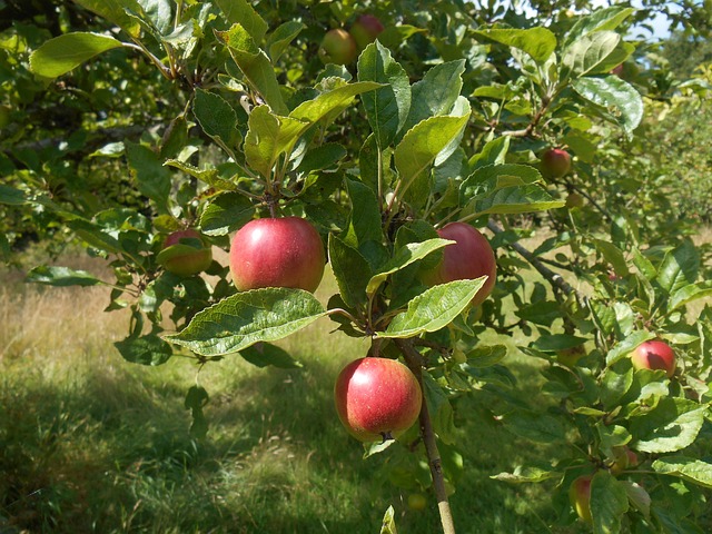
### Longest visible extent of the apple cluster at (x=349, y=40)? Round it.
Looks like 3 inches.

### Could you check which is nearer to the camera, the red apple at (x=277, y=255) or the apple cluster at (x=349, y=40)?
The red apple is the nearer one.

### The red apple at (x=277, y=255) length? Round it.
I'd put the red apple at (x=277, y=255) at 3 inches.

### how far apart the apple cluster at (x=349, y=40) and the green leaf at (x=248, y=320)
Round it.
About 23 inches apart.

